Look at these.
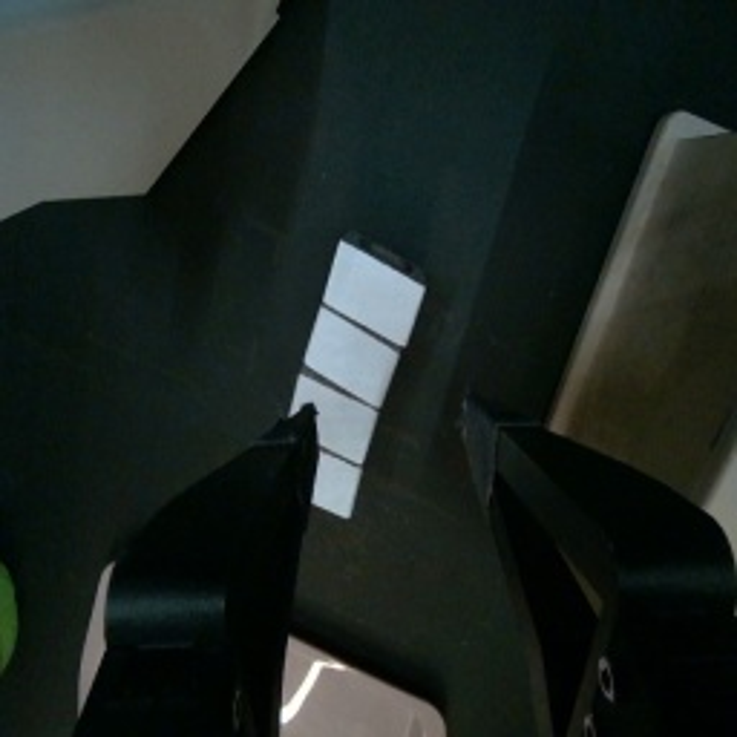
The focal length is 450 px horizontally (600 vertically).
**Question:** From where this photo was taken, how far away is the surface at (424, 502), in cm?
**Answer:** 25cm

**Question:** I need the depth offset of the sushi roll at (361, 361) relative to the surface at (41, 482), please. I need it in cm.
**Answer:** -8cm

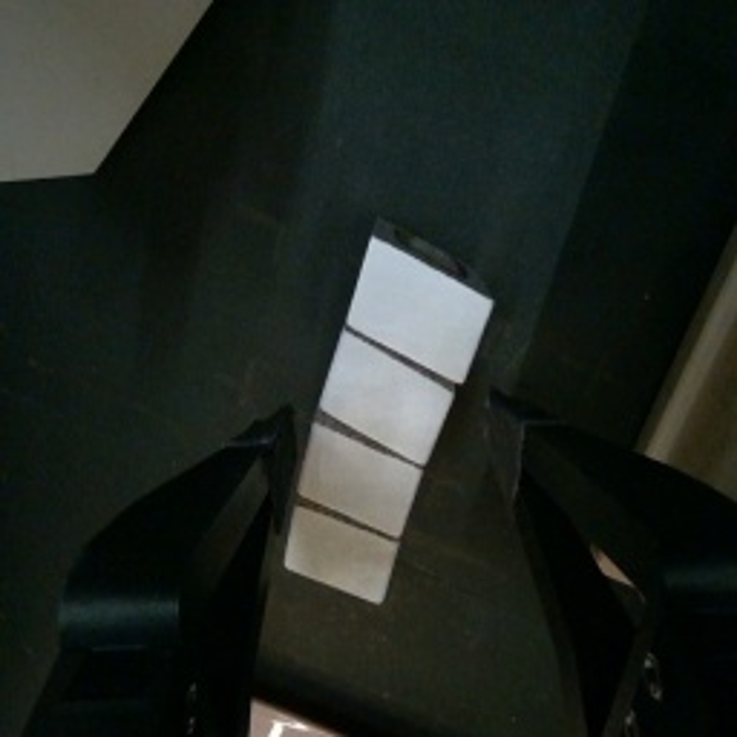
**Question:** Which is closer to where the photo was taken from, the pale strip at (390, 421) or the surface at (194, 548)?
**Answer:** the surface at (194, 548)

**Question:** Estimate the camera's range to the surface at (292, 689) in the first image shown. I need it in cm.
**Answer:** 28cm

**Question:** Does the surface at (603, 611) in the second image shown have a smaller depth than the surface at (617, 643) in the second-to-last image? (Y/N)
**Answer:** N

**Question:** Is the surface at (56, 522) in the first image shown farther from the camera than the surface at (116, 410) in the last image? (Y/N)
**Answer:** Y

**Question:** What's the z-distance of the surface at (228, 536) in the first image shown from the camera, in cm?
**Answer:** 8cm

